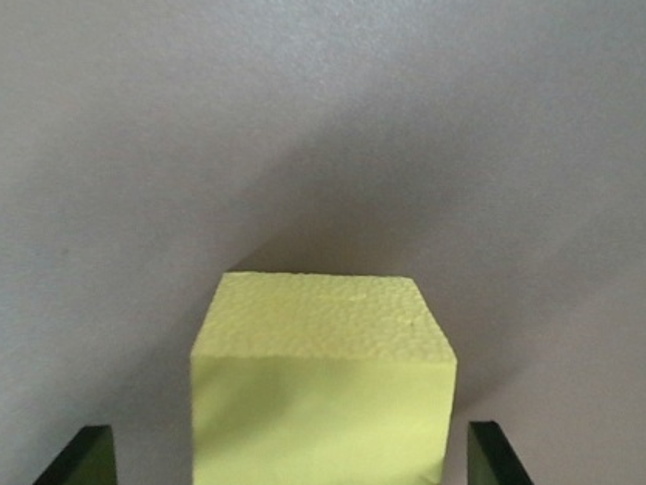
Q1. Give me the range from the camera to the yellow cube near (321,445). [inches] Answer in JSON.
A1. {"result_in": 5.1}

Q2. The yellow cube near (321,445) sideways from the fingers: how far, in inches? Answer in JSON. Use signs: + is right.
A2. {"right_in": 0.3}

